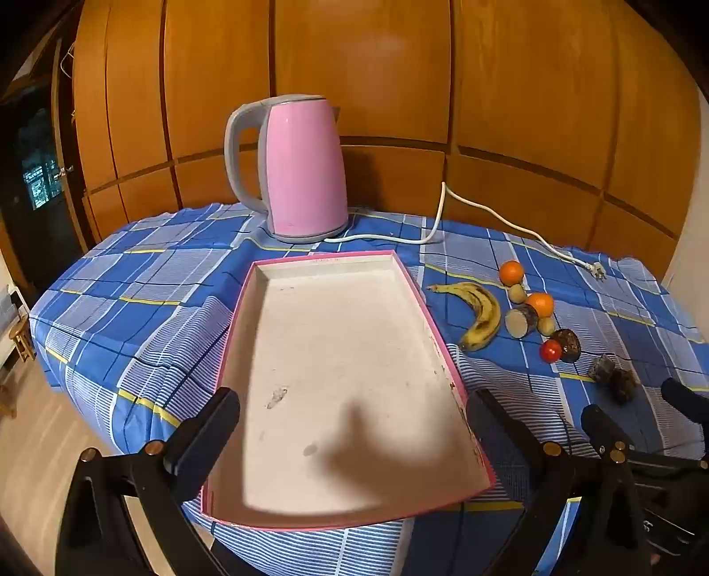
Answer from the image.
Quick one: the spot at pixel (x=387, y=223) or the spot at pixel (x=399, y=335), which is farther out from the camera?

The spot at pixel (x=387, y=223).

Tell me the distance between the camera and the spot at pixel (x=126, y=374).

Approx. 220 mm.

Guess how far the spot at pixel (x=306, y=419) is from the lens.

Approx. 200 mm.

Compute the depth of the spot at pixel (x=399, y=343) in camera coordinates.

Approx. 264 mm.

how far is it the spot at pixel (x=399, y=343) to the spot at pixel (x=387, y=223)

Approx. 297 mm.

